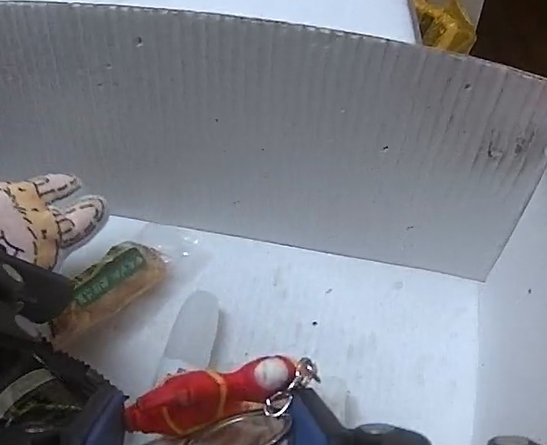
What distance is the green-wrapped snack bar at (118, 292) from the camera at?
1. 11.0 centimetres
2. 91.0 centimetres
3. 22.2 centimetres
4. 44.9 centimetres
3
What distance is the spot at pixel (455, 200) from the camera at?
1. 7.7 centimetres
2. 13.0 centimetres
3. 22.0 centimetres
3
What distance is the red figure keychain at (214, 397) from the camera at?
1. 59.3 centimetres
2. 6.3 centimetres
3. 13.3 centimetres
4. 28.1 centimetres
3
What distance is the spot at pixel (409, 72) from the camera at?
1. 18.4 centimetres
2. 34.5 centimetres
1
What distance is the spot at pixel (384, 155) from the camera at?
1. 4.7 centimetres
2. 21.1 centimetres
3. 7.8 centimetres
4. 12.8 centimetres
2
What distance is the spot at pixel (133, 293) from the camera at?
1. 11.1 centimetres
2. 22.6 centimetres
2
